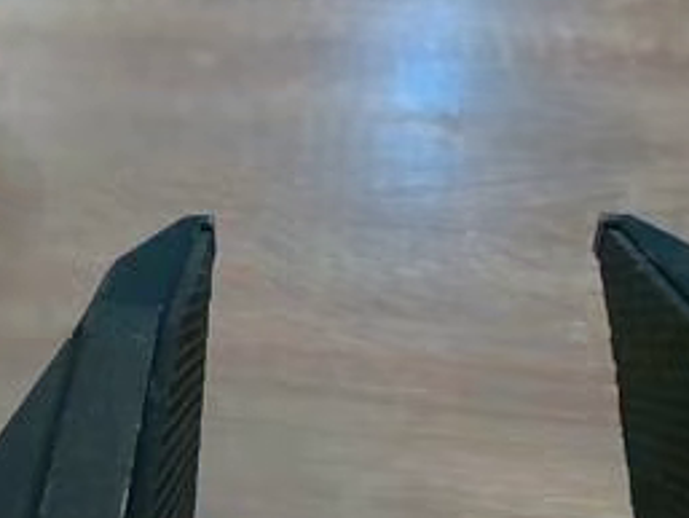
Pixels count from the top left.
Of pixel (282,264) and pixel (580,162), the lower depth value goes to pixel (282,264).
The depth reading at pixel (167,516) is 8.0 cm.
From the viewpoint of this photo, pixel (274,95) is 38.4 cm away.
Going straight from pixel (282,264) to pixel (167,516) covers 22.9 cm.
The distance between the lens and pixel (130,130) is 35.9 cm.
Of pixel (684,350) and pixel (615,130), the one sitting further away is pixel (615,130).
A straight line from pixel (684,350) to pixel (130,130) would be 29.1 cm long.
